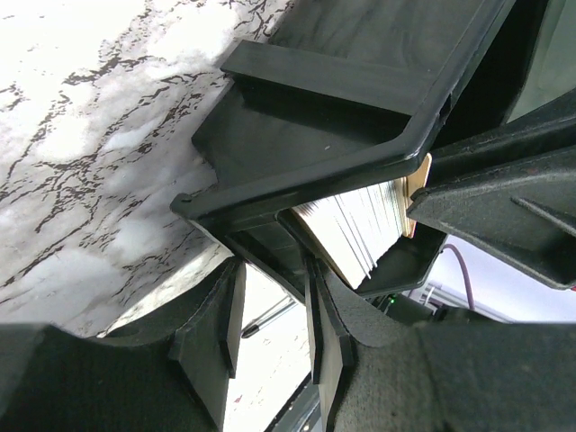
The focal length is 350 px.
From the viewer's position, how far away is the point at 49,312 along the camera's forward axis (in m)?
0.110

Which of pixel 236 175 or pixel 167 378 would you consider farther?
pixel 236 175

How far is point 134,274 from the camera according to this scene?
0.131 meters

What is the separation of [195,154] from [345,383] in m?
0.098

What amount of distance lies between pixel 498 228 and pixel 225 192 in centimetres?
10.4

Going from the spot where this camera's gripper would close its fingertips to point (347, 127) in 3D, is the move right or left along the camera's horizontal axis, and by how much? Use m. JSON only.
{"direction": "right", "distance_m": 0.023}

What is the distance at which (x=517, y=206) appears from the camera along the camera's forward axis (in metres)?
0.126

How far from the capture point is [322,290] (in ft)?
0.347

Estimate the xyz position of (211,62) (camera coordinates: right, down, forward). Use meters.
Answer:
(-0.028, -0.055, 0.122)

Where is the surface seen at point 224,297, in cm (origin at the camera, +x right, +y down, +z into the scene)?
(-2.1, 2.4, 11.0)

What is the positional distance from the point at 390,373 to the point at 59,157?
97 millimetres

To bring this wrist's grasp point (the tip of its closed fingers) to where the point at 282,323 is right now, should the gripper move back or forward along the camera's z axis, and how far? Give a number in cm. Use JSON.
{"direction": "forward", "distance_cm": 10.7}

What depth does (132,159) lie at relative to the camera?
0.368ft

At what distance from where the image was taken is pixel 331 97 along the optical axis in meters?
0.101

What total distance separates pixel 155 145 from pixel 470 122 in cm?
18.8

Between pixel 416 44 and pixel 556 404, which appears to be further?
pixel 416 44

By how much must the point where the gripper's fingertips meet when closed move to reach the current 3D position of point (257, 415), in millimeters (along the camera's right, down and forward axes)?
(-21, 142, 141)

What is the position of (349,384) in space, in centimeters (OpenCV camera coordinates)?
(1.0, 2.9, 6.2)

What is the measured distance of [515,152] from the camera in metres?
0.131

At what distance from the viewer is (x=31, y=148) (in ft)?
0.292

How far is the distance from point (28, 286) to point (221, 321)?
0.186 feet

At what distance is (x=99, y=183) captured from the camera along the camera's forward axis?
4.20 inches

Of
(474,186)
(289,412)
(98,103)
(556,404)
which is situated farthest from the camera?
(289,412)

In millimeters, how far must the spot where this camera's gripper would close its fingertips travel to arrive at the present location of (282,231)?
30

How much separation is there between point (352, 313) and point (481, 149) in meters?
0.086

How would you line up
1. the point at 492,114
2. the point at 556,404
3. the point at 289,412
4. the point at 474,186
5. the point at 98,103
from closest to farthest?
1. the point at 556,404
2. the point at 98,103
3. the point at 474,186
4. the point at 492,114
5. the point at 289,412

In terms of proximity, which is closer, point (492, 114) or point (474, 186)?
point (474, 186)
